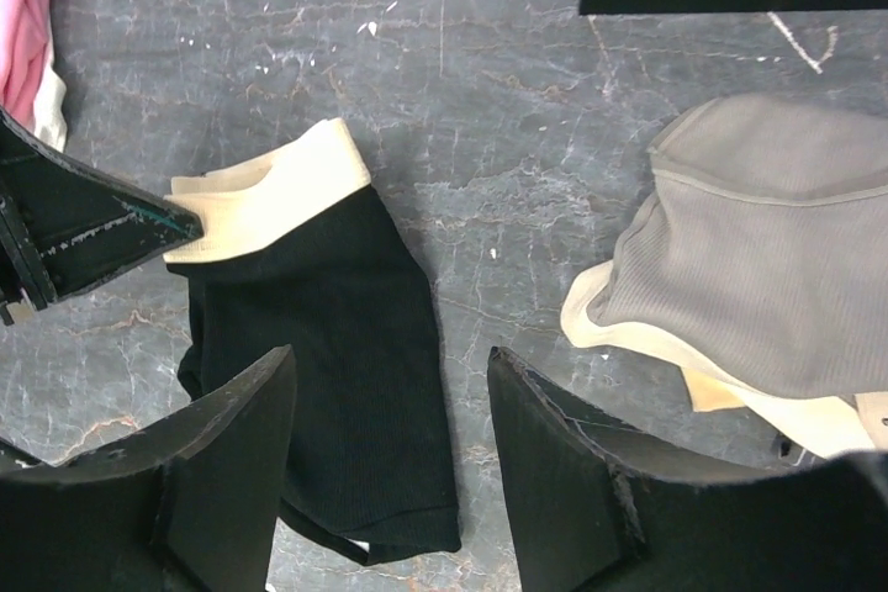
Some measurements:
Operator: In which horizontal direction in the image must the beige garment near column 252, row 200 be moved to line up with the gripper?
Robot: right
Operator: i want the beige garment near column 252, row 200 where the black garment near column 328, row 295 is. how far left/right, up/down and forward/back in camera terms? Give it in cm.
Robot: 3.9 cm to the right, then 5.1 cm down, then 1.6 cm forward
